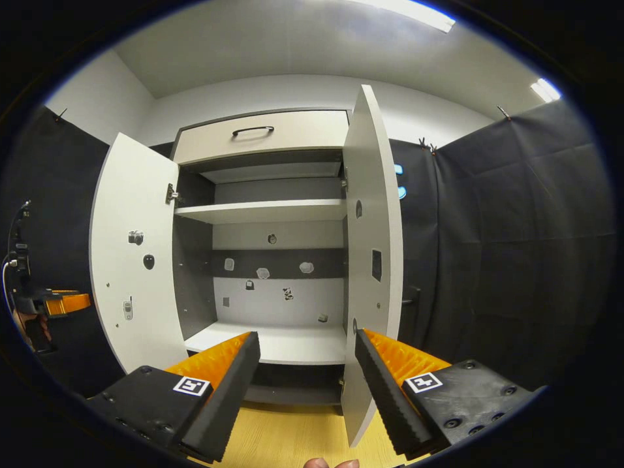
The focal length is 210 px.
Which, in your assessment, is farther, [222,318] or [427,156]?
[427,156]

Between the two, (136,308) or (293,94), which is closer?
(136,308)

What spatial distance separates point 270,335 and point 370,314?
19.50 inches

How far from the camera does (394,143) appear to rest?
3.701ft

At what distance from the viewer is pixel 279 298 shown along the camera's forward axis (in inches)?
30.46

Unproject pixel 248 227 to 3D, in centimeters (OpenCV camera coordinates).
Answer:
(-24.9, -3.0, 79.4)

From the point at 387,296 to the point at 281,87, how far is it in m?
1.876

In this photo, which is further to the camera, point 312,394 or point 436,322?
point 436,322

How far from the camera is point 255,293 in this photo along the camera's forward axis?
773 mm

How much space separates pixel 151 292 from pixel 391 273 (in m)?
0.506

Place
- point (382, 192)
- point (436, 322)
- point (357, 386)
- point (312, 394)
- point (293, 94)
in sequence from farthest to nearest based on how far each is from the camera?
point (293, 94)
point (436, 322)
point (312, 394)
point (357, 386)
point (382, 192)

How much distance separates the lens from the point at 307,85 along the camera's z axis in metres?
1.360

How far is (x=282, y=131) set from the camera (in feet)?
1.667

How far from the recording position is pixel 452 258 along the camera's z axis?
93.5 centimetres

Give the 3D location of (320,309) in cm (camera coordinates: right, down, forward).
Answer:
(3.4, 33.3, 77.2)

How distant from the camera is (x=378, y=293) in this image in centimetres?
24.7

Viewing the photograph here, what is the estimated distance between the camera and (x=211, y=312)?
708 millimetres

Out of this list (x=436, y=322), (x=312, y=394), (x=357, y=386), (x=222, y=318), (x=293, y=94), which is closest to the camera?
(x=357, y=386)

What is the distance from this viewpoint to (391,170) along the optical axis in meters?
0.221

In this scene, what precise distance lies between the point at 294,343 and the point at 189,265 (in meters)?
0.443

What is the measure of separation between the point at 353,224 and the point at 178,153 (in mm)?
569

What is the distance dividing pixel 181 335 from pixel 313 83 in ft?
6.848

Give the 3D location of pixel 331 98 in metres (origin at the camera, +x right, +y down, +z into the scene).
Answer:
(0.170, -1.234, 1.340)
